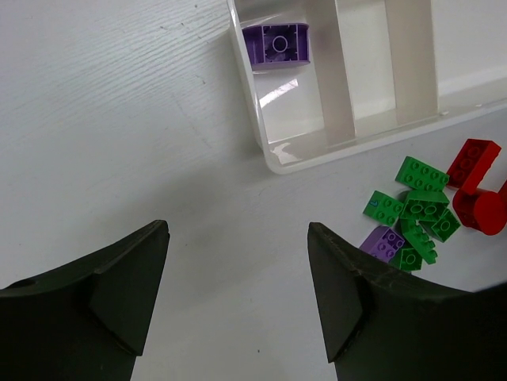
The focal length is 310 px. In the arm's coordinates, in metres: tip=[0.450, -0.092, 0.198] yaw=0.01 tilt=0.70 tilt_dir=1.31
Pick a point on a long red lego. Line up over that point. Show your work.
Long red lego: pixel (476, 158)
Spot straight below the gripper: (205, 173)
Gap right in the image ~ 0.315 m
Gap up in the image ~ 0.010 m
Image right, in the arm's axes = (cos(yaw), sin(yaw)) = (cos(0.01), sin(0.01)) = (1.000, 0.010)
Image up, in the arm's axes = (-sin(yaw), cos(yaw)) = (-0.010, 1.000)
Move = gap right * image right + gap up * image up = 0.315 * (1.000, 0.010) + 0.010 * (-0.010, 1.000) = (0.315, 0.013) m
Goal = tip + move = (0.450, -0.092) + (0.315, 0.013) = (0.765, -0.079) m
Length of the move = sqrt(0.315**2 + 0.013**2) = 0.315 m
Lined up before moving (within 0.02 m)? 0.315 >= 0.02, so no
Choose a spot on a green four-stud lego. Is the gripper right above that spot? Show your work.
Green four-stud lego: pixel (383, 208)
Spot straight below the gripper: (205, 173)
Gap right in the image ~ 0.202 m
Gap up in the image ~ -0.046 m
Image right, in the arm's axes = (cos(yaw), sin(yaw)) = (cos(0.01), sin(0.01)) = (1.000, 0.010)
Image up, in the arm's axes = (-sin(yaw), cos(yaw)) = (-0.010, 1.000)
Move = gap right * image right + gap up * image up = 0.202 * (1.000, 0.010) + (-0.046) * (-0.010, 1.000) = (0.202, -0.044) m
Goal = tip + move = (0.450, -0.092) + (0.202, -0.044) = (0.652, -0.136) m
Length of the move = sqrt(0.202**2 + (-0.044)**2) = 0.207 m
Lined up (within 0.02 m)? 0.207 >= 0.02, so no
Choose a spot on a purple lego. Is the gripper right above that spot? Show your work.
Purple lego: pixel (384, 242)
Spot straight below the gripper: (205, 173)
Gap right in the image ~ 0.210 m
Gap up in the image ~ -0.089 m
Image right, in the arm's axes = (cos(yaw), sin(yaw)) = (cos(0.01), sin(0.01)) = (1.000, 0.010)
Image up, in the arm's axes = (-sin(yaw), cos(yaw)) = (-0.010, 1.000)
Move = gap right * image right + gap up * image up = 0.210 * (1.000, 0.010) + (-0.089) * (-0.010, 1.000) = (0.211, -0.087) m
Goal = tip + move = (0.450, -0.092) + (0.211, -0.087) = (0.661, -0.179) m
Length of the move = sqrt(0.211**2 + (-0.087)**2) = 0.228 m
Lined up (within 0.02 m)? 0.228 >= 0.02, so no
